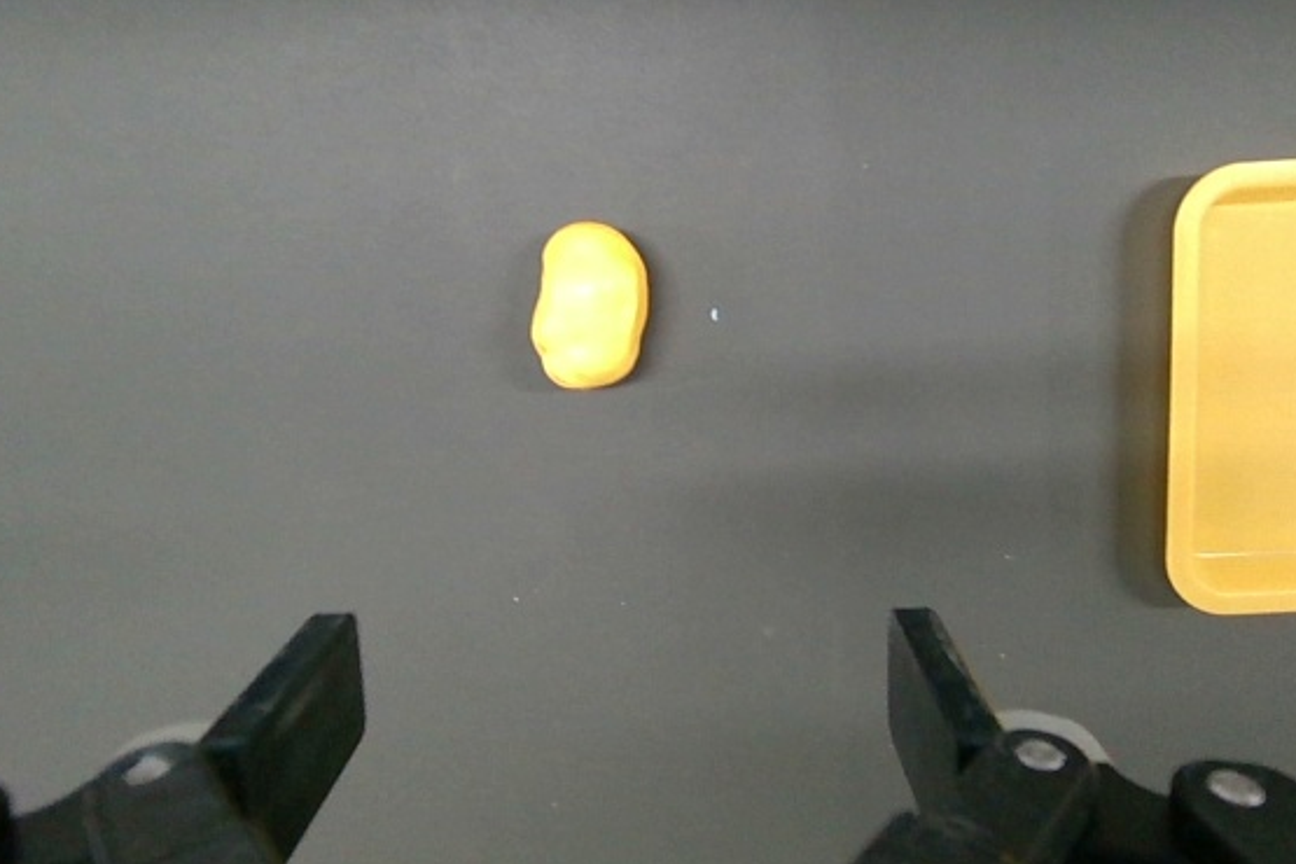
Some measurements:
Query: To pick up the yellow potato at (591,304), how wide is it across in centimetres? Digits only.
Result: 6
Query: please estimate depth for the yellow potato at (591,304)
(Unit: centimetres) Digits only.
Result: 50
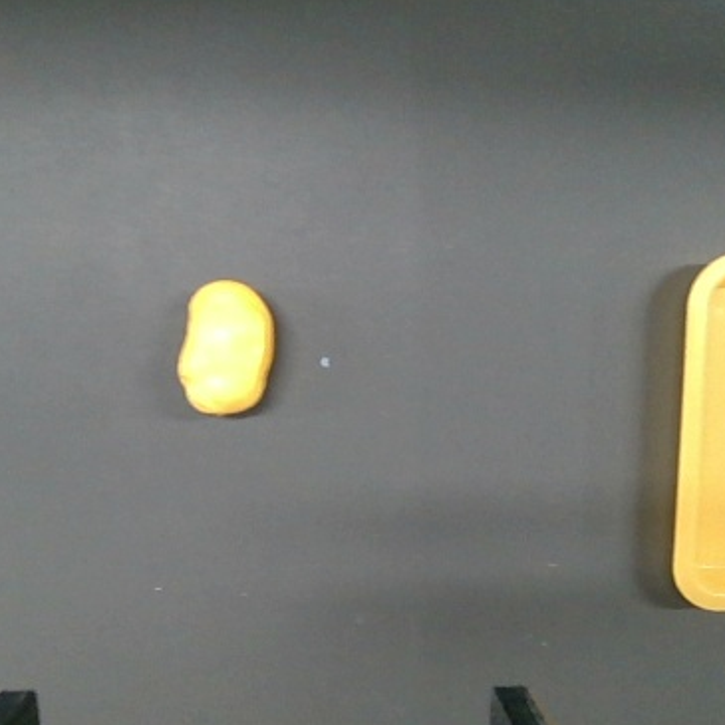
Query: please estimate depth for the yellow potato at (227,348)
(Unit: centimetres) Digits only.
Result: 53
